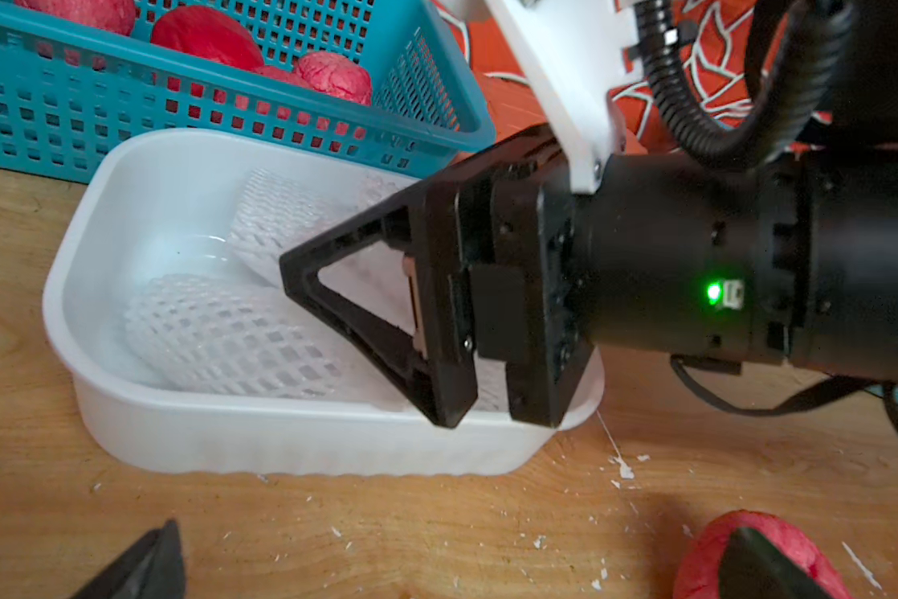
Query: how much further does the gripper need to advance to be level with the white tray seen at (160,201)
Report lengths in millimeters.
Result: 201 mm
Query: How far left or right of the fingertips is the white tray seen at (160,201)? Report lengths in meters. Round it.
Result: Left 0.15 m
